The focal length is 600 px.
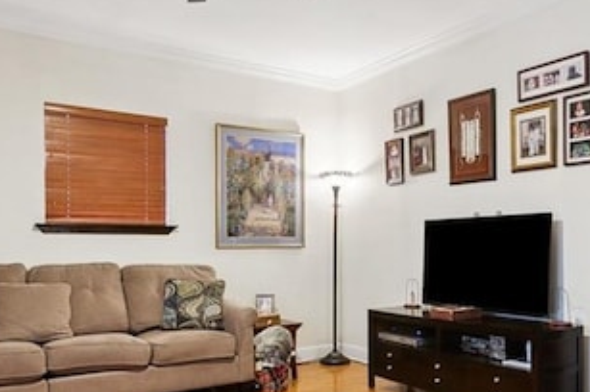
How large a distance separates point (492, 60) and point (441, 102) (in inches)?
22.1

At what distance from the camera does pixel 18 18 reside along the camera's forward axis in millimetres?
4388

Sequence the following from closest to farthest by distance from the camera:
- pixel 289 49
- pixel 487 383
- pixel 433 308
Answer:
pixel 487 383
pixel 433 308
pixel 289 49

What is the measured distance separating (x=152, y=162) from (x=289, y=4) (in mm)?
1674

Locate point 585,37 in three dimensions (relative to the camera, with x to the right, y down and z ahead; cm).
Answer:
(171, -93, 346)

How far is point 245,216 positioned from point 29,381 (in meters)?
2.20

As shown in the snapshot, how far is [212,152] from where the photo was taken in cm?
512

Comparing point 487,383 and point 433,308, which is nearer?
point 487,383

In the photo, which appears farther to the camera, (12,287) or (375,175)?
(375,175)

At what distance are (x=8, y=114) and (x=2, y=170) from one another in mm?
389

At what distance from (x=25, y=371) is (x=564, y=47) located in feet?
12.1

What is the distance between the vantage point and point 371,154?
5324mm

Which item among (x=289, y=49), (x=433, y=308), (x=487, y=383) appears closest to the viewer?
(x=487, y=383)

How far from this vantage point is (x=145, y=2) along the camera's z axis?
4116 mm

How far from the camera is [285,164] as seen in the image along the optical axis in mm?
5434

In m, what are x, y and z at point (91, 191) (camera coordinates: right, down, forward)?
(-1.49, -0.02, 4.62)

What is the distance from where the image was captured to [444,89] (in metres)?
4.51

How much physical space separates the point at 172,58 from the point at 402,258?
2.46m

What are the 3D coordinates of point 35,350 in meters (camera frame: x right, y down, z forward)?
(-1.48, 0.90, 3.55)

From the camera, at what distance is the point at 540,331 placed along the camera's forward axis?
3084 mm

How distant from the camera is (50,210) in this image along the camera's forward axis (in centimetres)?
446

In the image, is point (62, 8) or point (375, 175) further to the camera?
point (375, 175)

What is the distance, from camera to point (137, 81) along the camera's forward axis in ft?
16.0
